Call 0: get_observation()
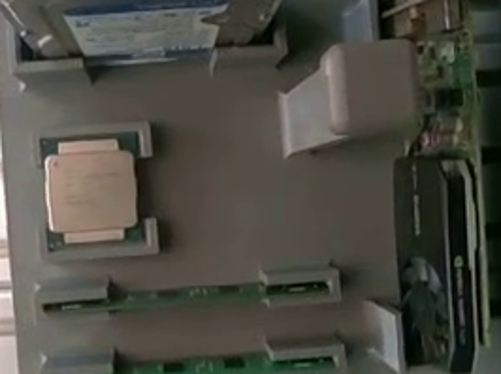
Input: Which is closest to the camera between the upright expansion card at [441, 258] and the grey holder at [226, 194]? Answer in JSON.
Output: {"result": "upright expansion card"}
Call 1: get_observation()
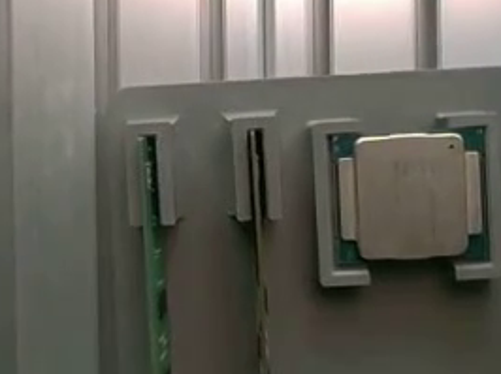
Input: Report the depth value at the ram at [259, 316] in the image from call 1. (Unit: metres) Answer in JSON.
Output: {"result_m": 0.267}
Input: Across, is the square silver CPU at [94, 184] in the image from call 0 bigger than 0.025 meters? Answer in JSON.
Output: {"result": true}
